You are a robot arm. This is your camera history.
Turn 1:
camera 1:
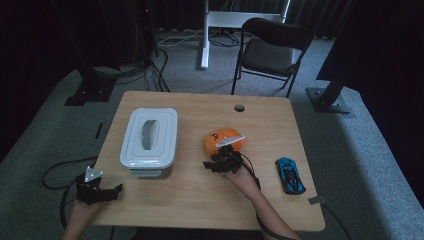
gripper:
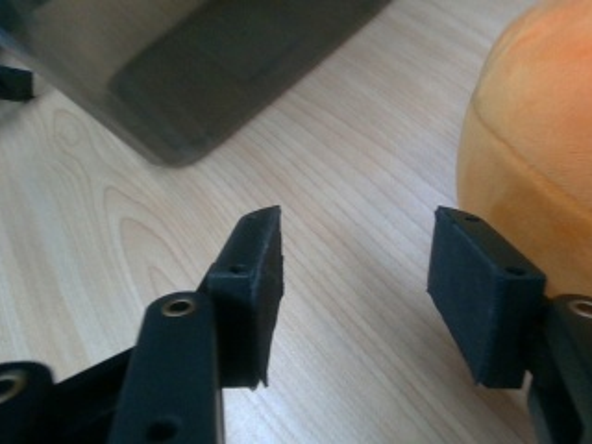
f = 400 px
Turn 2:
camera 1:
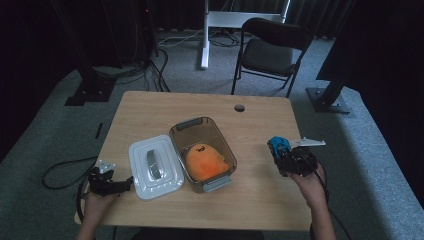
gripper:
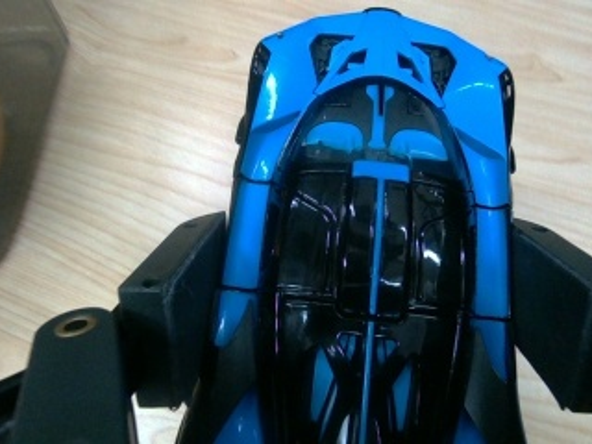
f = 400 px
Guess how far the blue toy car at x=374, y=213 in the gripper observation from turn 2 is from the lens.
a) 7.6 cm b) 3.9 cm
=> a)
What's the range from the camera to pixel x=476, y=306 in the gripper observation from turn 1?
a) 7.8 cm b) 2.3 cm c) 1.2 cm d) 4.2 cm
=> a)
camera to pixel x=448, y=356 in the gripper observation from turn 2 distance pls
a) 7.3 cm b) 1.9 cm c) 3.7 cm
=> a)
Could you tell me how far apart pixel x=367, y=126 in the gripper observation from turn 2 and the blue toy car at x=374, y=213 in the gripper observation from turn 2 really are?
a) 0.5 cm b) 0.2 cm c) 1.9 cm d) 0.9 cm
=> c)
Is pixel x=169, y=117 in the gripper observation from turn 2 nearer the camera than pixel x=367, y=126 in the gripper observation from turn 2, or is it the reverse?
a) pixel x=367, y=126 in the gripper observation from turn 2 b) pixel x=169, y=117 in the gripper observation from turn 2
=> a)
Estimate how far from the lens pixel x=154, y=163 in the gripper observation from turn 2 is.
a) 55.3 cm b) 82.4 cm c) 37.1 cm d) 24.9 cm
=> d)
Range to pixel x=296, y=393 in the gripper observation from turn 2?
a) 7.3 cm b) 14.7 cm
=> a)
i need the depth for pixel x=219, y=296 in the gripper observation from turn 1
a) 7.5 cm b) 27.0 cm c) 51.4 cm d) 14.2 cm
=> a)
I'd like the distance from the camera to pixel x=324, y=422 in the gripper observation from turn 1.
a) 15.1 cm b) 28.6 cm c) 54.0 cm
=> a)
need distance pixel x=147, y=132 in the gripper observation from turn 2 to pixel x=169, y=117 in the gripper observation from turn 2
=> 1.7 cm
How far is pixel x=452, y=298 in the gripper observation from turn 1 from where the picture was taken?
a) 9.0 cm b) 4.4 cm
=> a)
